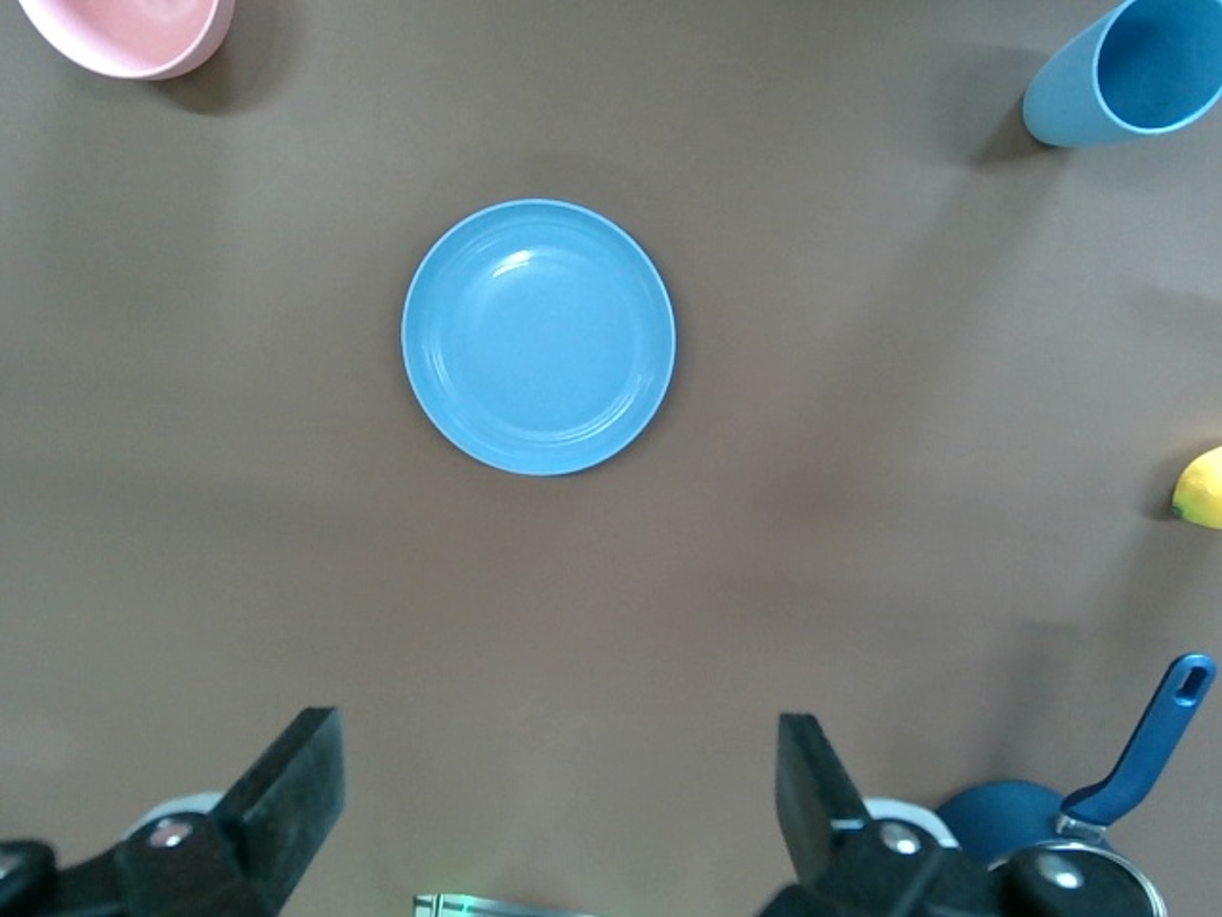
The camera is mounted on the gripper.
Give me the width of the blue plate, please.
19.8 centimeters

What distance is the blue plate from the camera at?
54.8 centimeters

